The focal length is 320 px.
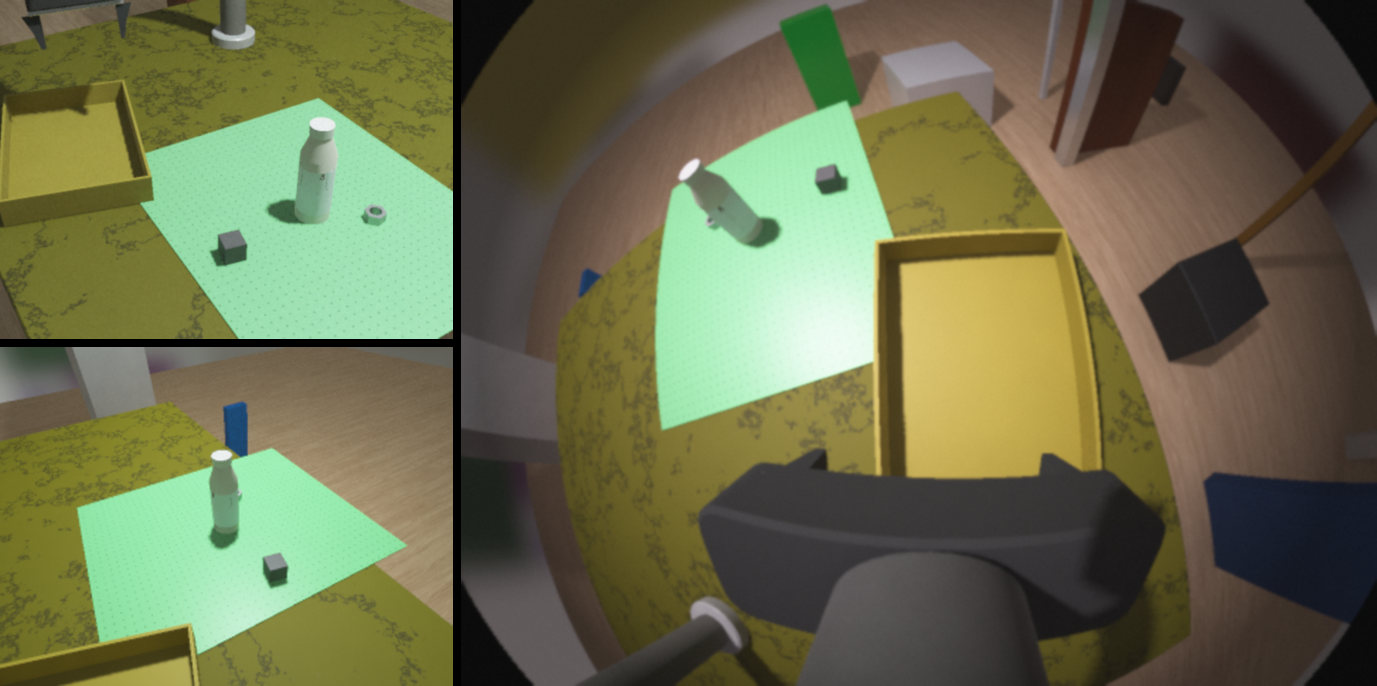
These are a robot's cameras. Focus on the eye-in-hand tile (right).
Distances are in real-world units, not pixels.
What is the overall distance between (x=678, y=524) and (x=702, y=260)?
1.250 feet

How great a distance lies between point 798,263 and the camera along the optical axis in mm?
365

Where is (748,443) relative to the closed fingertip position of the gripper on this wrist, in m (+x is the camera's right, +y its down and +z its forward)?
(-0.203, 0.054, 0.168)

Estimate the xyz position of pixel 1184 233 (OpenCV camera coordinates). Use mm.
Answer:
(1353, -558, 1172)

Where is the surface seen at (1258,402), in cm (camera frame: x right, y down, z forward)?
(166.6, 29.2, 92.3)

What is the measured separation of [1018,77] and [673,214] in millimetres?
2214

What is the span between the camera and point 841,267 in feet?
1.166

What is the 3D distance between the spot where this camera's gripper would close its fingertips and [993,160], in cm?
39.0

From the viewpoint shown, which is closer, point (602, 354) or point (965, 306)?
point (965, 306)

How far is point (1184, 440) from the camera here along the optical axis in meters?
0.962

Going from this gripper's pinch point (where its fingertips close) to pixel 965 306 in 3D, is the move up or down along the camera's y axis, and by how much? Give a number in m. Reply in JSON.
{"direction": "up", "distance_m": 0.099}

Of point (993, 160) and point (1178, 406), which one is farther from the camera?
point (1178, 406)

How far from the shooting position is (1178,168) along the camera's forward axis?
1.269 meters

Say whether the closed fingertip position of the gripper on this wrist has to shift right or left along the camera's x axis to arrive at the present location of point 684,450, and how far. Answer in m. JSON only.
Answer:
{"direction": "left", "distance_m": 0.314}

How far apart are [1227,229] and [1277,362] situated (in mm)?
802

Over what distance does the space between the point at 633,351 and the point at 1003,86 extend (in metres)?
2.263

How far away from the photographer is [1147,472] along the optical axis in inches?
10.30

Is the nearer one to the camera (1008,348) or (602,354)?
(1008,348)

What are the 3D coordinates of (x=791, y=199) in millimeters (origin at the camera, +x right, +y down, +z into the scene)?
(-180, -202, 395)

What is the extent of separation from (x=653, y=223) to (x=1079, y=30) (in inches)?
106.56

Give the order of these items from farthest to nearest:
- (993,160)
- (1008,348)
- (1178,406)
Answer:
(1178,406), (993,160), (1008,348)

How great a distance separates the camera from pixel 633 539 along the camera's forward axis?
0.300 meters

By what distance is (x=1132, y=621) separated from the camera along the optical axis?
0.213 meters

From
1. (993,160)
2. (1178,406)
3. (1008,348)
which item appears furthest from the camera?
(1178,406)

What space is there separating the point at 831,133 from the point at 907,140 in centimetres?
13.4

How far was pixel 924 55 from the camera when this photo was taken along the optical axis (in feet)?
3.838

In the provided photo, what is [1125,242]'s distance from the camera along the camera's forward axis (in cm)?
119.7
